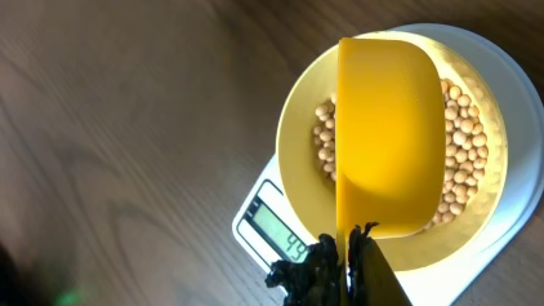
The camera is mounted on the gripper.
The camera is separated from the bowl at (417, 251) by 8 inches.
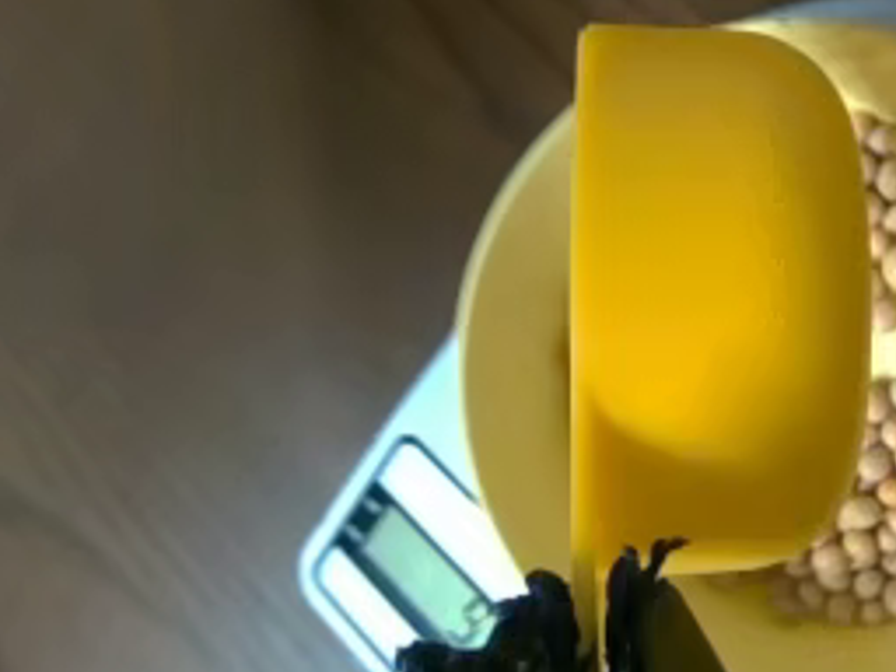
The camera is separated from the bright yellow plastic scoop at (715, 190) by 5 inches.
